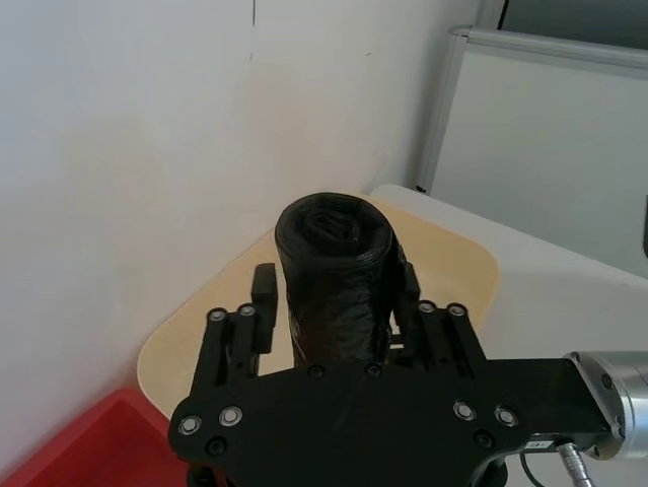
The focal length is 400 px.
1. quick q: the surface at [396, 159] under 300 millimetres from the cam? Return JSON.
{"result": false}
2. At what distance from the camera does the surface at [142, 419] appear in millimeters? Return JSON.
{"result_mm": 325}
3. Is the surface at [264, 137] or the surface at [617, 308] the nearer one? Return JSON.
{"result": "surface at [264, 137]"}
